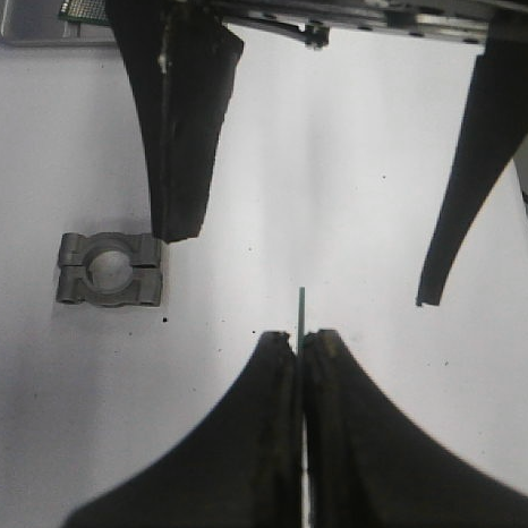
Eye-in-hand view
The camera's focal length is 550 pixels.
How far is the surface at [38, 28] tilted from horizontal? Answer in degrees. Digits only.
1
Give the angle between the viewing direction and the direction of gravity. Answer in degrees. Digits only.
19
